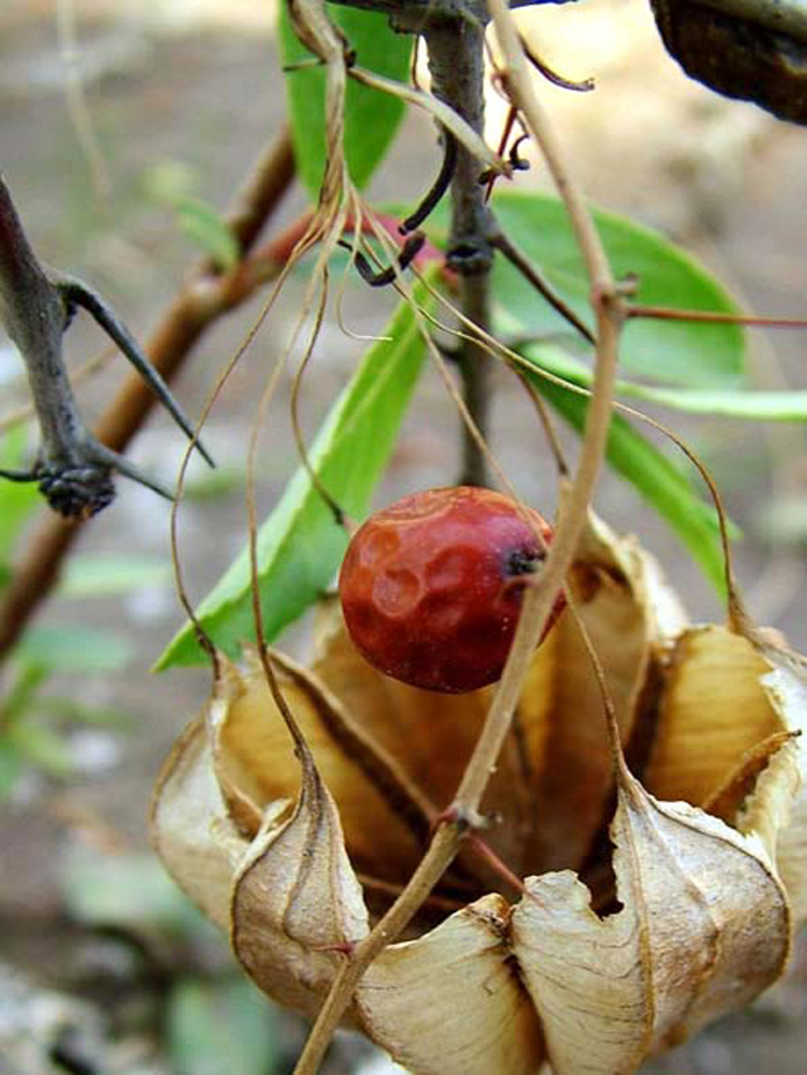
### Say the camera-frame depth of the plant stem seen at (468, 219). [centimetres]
14.4cm

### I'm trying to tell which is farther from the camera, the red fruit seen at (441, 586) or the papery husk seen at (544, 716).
The papery husk

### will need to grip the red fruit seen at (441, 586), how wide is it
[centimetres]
1.2cm

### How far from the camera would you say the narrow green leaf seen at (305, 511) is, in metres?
0.153m

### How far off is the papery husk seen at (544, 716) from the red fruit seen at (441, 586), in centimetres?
4.6cm

